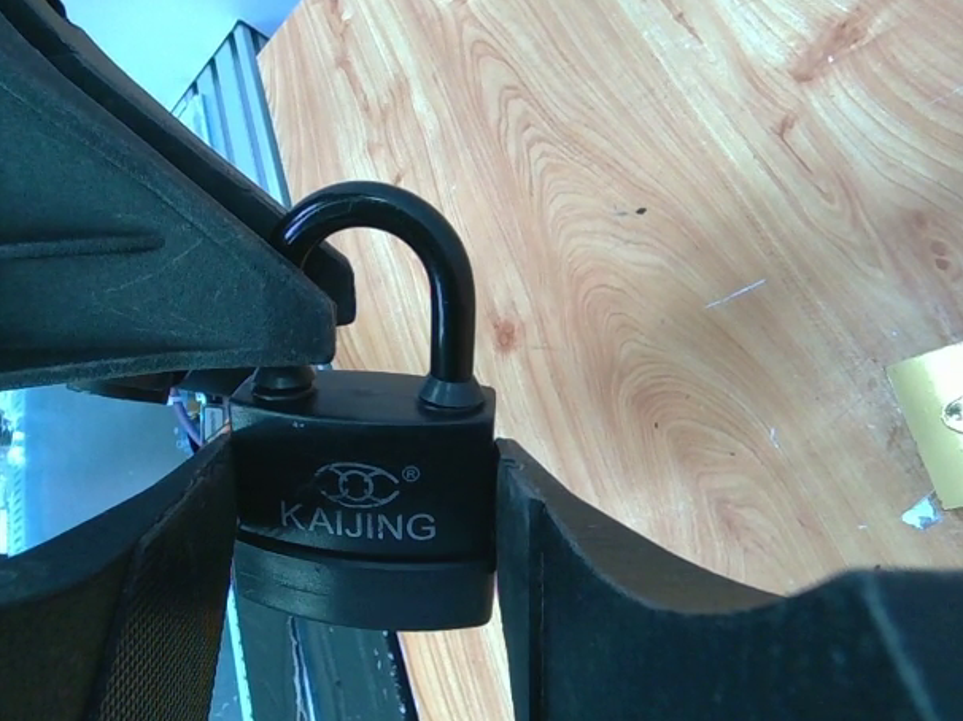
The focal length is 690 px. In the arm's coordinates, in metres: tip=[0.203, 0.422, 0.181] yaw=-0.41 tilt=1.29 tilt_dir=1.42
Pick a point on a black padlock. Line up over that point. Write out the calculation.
Black padlock: at (363, 443)
Spot straight below the gripper: (661, 514)
Error right in the image ~ 0.016 m (measured in the arm's xy plane; from this camera angle, the point appears left of the landing spot)
Error up in the image ~ -0.003 m
Image right, in the arm's axes = (cos(yaw), sin(yaw)) = (cos(-0.41), sin(-0.41)) = (0.917, -0.399)
Image up, in the arm's axes = (-sin(yaw), cos(yaw)) = (0.399, 0.917)
Move = error right * image right + error up * image up = 0.016 * (0.917, -0.399) + (-0.003) * (0.399, 0.917) = (0.013, -0.009) m
Goal = tip + move = (0.203, 0.422) + (0.013, -0.009) = (0.216, 0.413) m
Length of the move = sqrt(0.013**2 + (-0.009)**2) = 0.016 m
Lined up already (within 0.02 m)? 0.016 < 0.02, so yes
